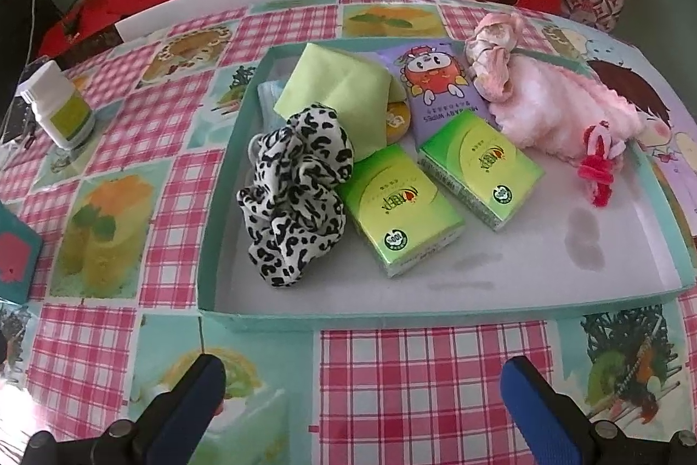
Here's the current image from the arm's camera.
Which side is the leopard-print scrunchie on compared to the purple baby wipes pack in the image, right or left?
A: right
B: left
B: left
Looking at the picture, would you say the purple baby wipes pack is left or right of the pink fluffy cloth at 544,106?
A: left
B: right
A: left
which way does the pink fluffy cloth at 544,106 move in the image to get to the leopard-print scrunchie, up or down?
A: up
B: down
B: down
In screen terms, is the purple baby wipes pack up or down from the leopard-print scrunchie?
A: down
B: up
B: up
